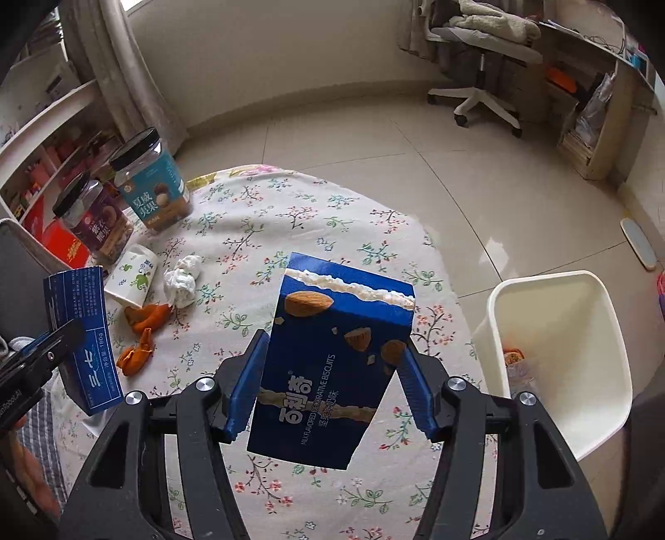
Query: please estimate depth for the blue biscuit box near 332,374
Answer in centimeters.
Result: 9.4 cm
Query: The round floral table near 315,207 or the crumpled tissue near 180,280: which one is nearer the camera?
Result: the crumpled tissue
Query: depth of the point at 297,100 relative to the tipped paper cup near 133,276, how much more
Answer in centimeters.
Result: 100.4 cm
Query: farther from camera: the point at 523,378 or the point at 186,361?
Result: the point at 523,378
Query: Find the depth of the point at 430,102. Answer in centimeters.
Result: 116.5 cm
Query: Distance between the tipped paper cup near 133,276 and the crumpled tissue near 180,280 please
Answer in centimeters.
Result: 8.2 cm
Query: Which has the larger depth value, the point at 432,336 or the point at 386,79?
Result: the point at 386,79
